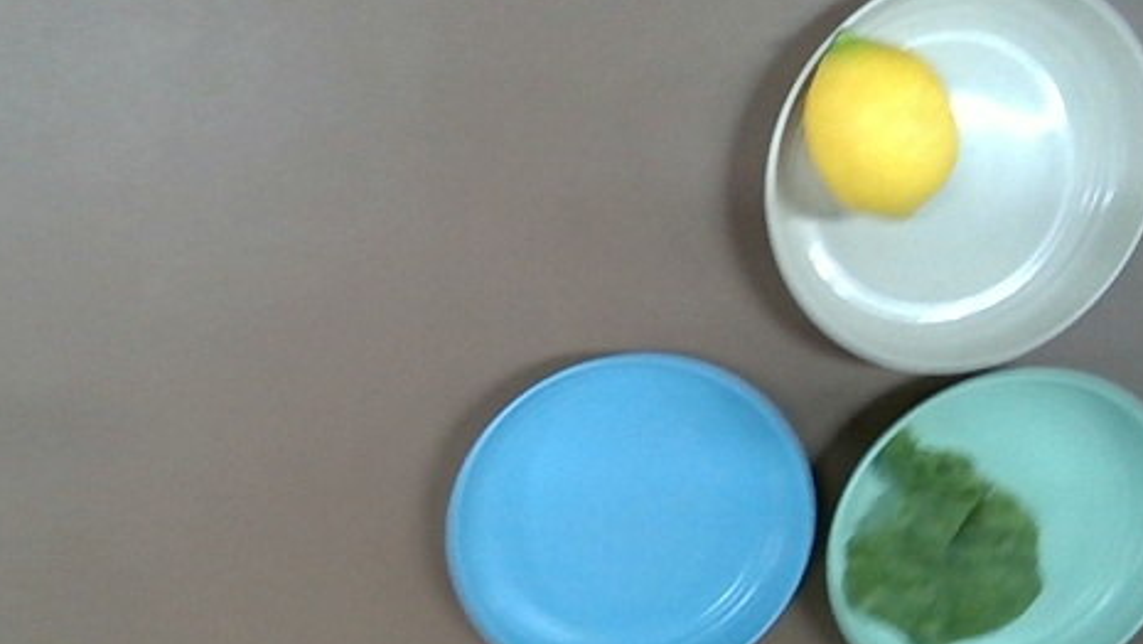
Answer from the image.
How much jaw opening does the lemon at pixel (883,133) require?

Approximately 7.0 cm

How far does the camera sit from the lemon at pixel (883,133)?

Approximately 42.3 cm

